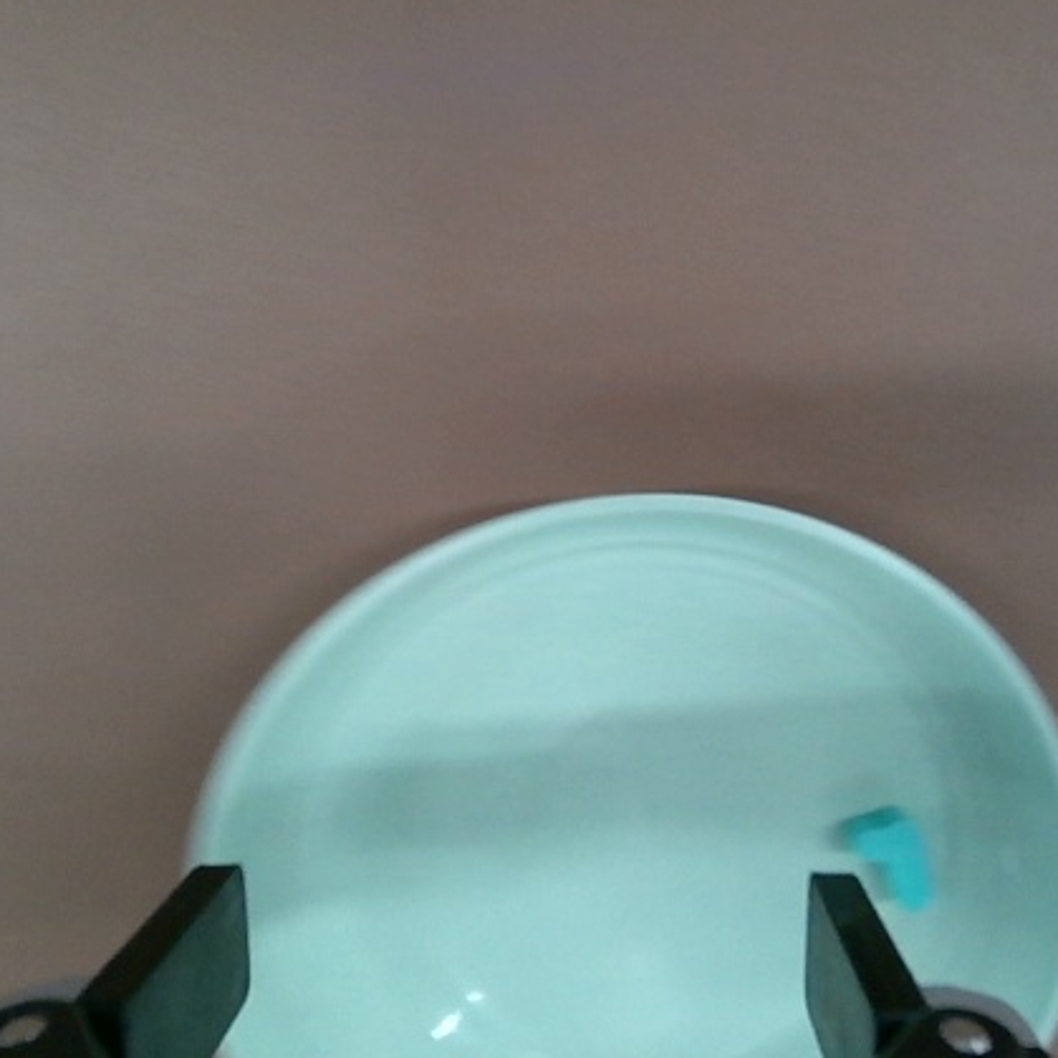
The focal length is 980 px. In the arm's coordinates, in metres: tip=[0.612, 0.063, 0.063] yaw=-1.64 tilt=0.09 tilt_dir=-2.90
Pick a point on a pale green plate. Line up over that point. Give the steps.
Pale green plate: pixel (529, 801)
Where the gripper would land: (543, 738)
Error right in the image ≈ -0.004 m
Error up in the image ≈ -0.016 m
Image right, in the arm's axes = (cos(yaw), sin(yaw)) = (cos(-1.64), sin(-1.64)) = (-0.069, -0.998)
Image up, in the arm's axes = (-sin(yaw), cos(yaw)) = (0.998, -0.069)
Move = error right × image right + error up × image up = -0.004 × (-0.069, -0.998) + (-0.016) × (0.998, -0.069) = (-0.016, 0.005) m
Target = tip + move = (0.612, 0.063) + (-0.016, 0.005) = (0.596, 0.068) m
Distance to move = √((-0.016)² + 0.005²) = 0.017 m
Lined up before moving (within 0.02 m)? 0.017 < 0.02, so yes
